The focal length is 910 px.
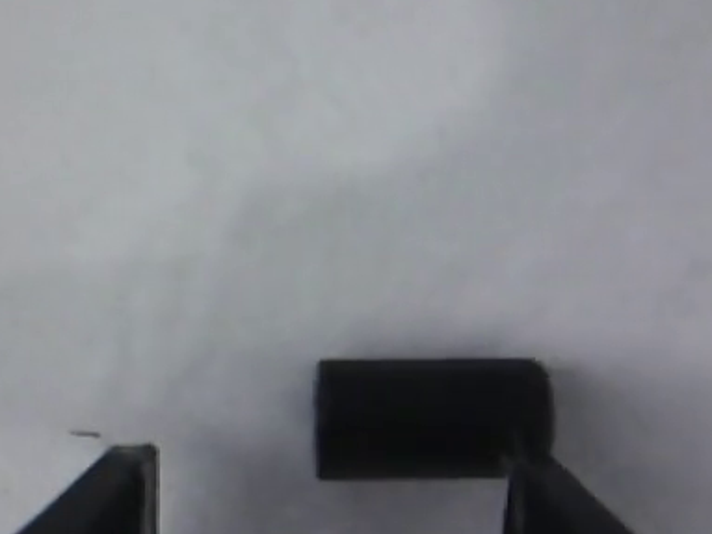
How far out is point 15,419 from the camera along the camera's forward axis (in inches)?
5.55

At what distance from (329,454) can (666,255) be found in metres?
0.063

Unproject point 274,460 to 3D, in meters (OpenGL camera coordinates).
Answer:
(-0.013, -0.031, -0.144)

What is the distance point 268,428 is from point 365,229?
3.5cm

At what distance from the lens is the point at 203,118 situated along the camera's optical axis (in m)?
0.143

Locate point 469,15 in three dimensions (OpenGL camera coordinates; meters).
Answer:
(0.018, 0.040, -0.146)

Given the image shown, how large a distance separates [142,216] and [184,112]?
0.018 metres

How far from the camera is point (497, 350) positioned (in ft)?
0.482

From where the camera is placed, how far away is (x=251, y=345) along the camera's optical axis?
0.144 m

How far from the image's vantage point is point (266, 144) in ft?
0.472

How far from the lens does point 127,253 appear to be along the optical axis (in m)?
0.142

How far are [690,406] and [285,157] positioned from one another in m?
0.077

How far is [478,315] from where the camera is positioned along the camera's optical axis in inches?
5.77

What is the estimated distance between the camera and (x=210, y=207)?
143 millimetres

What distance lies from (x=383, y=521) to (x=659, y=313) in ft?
0.183

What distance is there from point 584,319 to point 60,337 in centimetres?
8.3

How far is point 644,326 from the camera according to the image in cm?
14.9

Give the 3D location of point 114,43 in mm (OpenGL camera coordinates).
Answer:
(-38, 35, -142)
